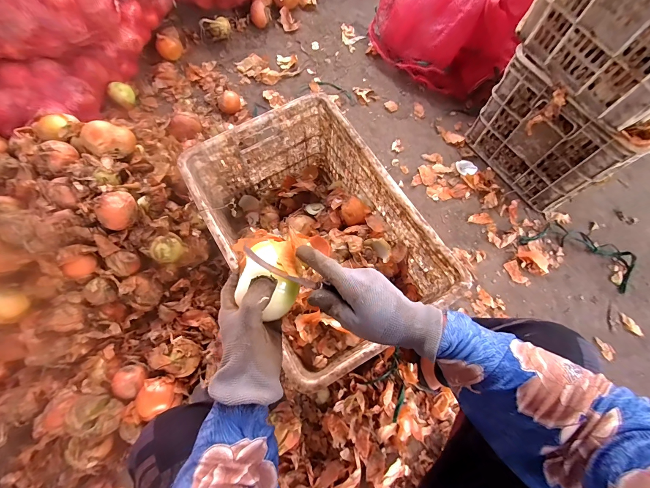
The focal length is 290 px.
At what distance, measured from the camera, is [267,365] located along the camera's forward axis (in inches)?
11.65

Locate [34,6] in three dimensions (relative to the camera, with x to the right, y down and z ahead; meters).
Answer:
(-0.717, -0.585, 0.723)

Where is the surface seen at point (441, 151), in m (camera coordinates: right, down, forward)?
(0.363, -0.288, 0.915)

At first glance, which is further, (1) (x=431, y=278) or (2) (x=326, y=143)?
(2) (x=326, y=143)

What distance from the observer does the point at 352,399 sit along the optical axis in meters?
0.657

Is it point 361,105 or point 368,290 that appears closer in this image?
point 368,290

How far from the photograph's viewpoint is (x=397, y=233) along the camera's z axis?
0.657 metres

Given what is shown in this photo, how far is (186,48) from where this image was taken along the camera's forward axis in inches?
41.96

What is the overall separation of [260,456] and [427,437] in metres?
0.517

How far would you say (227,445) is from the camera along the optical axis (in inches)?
10.43

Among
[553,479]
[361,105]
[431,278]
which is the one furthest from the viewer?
[361,105]

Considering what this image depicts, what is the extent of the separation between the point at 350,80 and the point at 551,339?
3.211 ft

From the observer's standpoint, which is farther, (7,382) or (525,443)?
(7,382)

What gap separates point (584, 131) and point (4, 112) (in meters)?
1.403

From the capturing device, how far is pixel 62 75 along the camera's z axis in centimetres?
80.2

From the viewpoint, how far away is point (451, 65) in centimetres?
94.8

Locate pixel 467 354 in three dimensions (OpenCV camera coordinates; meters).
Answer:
(0.135, 0.104, 0.278)

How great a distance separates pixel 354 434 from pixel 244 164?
2.166 ft

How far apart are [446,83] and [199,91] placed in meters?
0.840

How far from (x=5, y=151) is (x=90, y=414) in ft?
2.271

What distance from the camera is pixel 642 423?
22.6 centimetres

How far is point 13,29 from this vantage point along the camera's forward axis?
729mm

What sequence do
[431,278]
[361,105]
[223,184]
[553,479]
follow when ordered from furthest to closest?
[361,105]
[223,184]
[431,278]
[553,479]
